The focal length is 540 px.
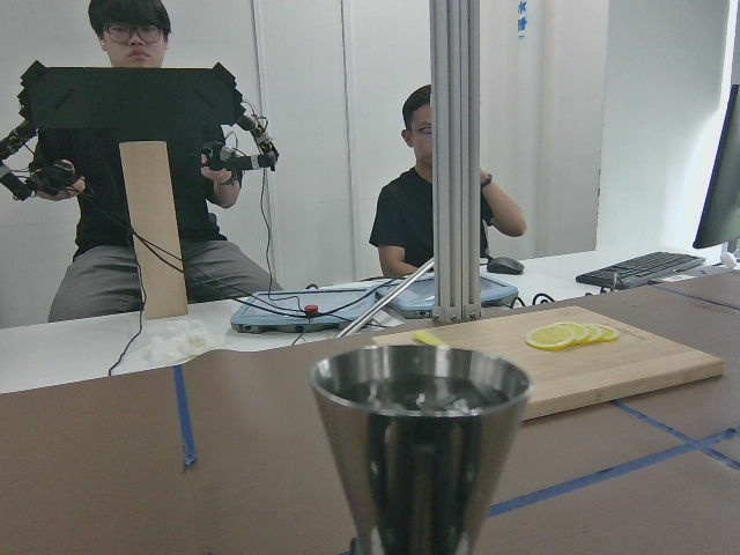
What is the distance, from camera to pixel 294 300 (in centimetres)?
123.1

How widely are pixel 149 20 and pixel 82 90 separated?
1.497 feet

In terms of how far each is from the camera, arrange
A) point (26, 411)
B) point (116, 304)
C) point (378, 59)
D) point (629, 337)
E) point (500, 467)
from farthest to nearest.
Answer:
point (378, 59) > point (116, 304) > point (629, 337) > point (26, 411) > point (500, 467)

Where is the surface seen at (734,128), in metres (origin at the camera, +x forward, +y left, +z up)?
(1.034, -0.704, 0.293)

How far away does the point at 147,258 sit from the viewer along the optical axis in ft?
3.931

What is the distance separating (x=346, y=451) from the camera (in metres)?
0.139

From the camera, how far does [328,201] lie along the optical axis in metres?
2.707

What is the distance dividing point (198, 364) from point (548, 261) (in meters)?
1.261

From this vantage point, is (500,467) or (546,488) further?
(546,488)

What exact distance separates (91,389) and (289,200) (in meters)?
2.076

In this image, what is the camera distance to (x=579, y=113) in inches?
98.54

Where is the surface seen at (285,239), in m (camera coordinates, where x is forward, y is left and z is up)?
(2.665, 0.424, 0.201)

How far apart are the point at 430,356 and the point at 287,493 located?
291 mm

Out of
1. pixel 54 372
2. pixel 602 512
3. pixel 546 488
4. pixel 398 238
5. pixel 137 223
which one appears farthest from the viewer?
pixel 398 238

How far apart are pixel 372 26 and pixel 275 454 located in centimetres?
254.1

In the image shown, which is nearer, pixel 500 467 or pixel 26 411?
pixel 500 467

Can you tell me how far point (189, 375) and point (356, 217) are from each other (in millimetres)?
2174

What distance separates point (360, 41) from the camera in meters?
2.593

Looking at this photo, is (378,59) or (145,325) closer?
(145,325)

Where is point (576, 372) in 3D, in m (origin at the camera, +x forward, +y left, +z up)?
(0.569, -0.218, -0.098)

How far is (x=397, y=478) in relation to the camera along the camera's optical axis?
0.133 m

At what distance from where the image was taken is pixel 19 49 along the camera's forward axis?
6.836ft

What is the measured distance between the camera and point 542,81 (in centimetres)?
263.6
